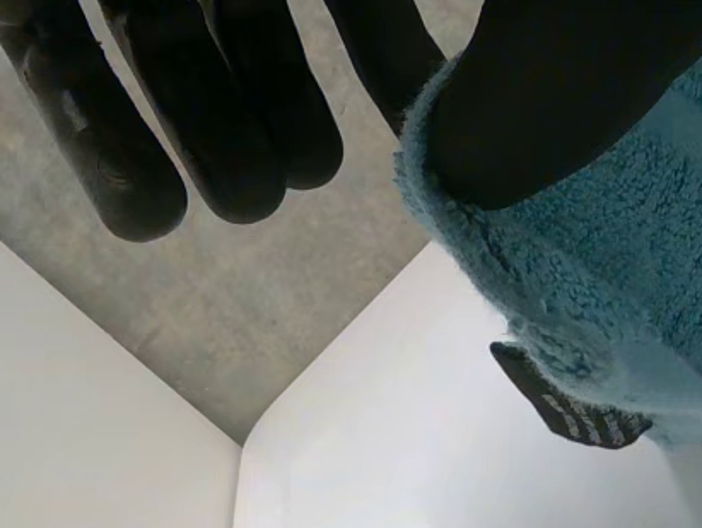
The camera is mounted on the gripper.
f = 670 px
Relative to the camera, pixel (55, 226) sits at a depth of 0.632 m.
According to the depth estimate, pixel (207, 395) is 0.682 m from the camera.
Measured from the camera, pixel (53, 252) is 0.637 m away.
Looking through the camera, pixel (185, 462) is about 0.575 m away.
